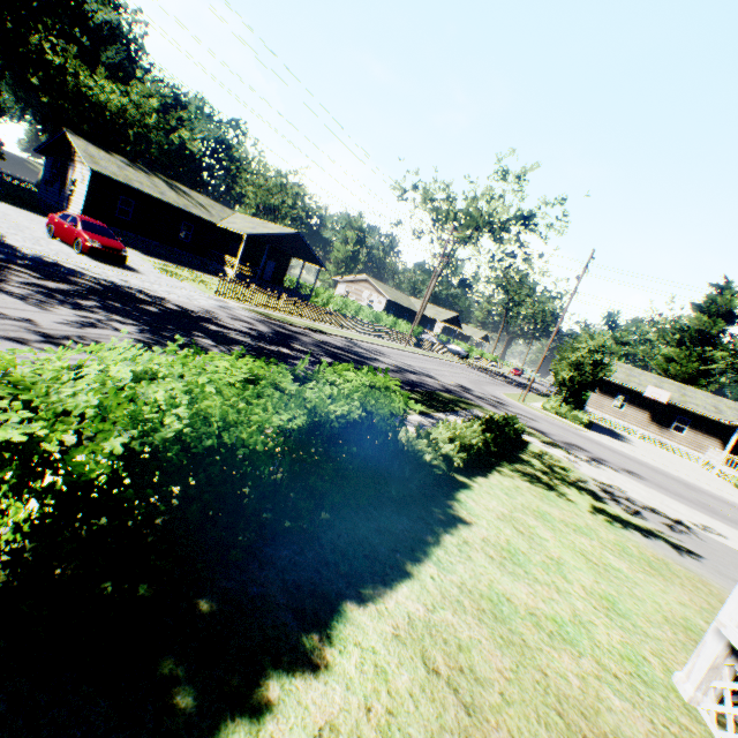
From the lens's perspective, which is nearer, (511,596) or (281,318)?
(511,596)

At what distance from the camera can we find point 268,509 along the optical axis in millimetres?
4574

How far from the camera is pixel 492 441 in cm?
1054

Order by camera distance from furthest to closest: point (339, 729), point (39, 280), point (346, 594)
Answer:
point (39, 280), point (346, 594), point (339, 729)

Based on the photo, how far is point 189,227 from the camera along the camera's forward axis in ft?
122

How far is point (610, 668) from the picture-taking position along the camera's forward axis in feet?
13.6

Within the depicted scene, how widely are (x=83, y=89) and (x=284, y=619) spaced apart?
72255 mm

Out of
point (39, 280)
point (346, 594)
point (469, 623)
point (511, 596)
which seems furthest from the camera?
point (39, 280)

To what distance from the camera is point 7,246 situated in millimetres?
13164

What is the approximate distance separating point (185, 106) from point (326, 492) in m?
95.7

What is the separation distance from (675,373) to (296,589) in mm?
54158

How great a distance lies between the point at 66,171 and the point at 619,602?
4112 centimetres

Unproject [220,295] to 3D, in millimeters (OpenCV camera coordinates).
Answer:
(-8910, -4403, 22188)

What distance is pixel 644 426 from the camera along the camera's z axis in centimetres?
3556

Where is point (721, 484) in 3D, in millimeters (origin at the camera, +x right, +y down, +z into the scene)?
(24658, 8112, 25828)

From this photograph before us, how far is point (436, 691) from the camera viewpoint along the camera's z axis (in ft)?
10.2

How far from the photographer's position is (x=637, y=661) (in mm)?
4441

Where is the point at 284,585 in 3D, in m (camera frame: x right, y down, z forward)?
(-0.82, 2.09, 3.56)

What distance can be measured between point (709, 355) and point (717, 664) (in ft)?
169

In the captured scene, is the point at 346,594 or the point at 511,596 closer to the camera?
the point at 346,594

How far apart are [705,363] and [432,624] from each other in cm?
5573

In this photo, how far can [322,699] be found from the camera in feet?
8.89

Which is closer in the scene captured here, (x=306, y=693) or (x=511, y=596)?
(x=306, y=693)
